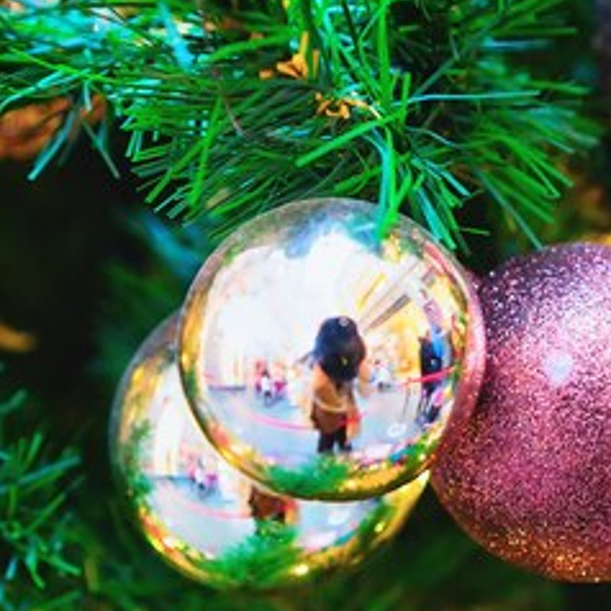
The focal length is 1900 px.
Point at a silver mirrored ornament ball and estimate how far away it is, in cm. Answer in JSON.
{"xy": [224, 496], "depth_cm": 36.3}
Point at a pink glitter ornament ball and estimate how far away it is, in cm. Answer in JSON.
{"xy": [596, 414], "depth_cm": 32.9}
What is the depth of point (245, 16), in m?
0.294
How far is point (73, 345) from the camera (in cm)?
50.4
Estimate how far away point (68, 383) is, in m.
0.497
